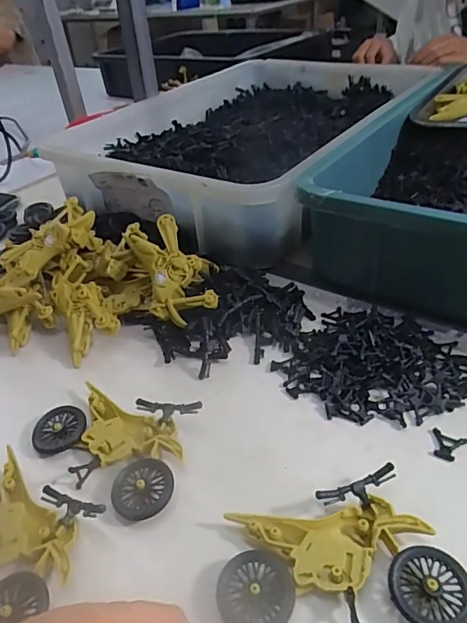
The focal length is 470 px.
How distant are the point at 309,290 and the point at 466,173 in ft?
0.741

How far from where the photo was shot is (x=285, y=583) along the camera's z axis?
233mm

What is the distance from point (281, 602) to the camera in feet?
0.745

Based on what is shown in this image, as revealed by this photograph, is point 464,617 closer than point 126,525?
Yes

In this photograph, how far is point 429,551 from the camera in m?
0.238

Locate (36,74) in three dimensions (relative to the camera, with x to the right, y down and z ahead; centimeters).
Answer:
(-68.0, -81.7, 159.9)

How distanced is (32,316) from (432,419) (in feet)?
1.133

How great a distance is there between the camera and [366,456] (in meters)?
0.298

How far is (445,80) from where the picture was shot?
0.626 meters

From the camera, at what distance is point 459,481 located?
27.9cm

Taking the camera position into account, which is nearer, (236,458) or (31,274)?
(236,458)

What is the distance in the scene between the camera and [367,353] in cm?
34.6

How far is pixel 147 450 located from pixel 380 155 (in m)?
0.416

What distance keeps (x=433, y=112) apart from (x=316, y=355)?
0.381 meters

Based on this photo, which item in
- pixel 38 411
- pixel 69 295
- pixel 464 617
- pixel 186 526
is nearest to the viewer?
pixel 464 617

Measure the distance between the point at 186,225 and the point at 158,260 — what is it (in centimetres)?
11.2

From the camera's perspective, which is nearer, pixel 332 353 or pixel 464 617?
pixel 464 617

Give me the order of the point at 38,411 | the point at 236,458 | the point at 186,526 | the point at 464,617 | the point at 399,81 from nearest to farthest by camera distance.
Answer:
1. the point at 464,617
2. the point at 186,526
3. the point at 236,458
4. the point at 38,411
5. the point at 399,81

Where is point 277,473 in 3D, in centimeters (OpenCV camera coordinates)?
(2.7, 10.2, 29.4)

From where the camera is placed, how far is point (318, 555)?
0.244m

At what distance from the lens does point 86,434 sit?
12.47 inches

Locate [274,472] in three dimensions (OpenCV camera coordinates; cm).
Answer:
(2.6, 10.1, 29.5)

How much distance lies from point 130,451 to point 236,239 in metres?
0.236
